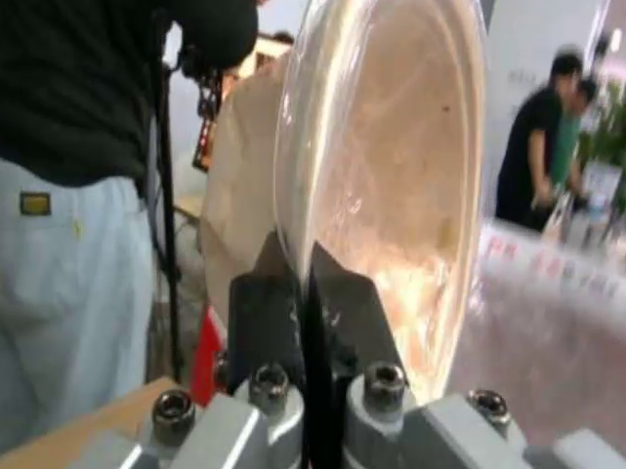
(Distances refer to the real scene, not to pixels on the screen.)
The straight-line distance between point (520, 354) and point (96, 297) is 26.6 inches.
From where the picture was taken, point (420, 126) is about 8.2 inches away.
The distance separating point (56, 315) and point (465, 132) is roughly 30.1 inches.
